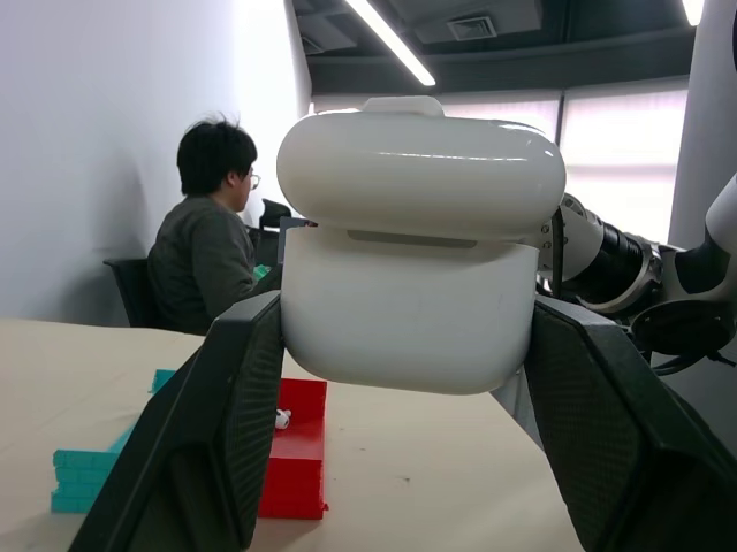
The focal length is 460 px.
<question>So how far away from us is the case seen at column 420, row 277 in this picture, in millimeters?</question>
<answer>86 millimeters.</answer>
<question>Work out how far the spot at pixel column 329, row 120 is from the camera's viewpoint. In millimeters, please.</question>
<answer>80 millimeters.</answer>
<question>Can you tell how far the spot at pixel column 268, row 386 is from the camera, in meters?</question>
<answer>0.09 meters.</answer>
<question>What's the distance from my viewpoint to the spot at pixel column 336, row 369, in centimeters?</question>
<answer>9 centimeters.</answer>
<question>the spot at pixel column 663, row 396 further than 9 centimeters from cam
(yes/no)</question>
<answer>No.</answer>
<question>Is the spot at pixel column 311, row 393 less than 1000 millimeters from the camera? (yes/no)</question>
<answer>Yes.</answer>
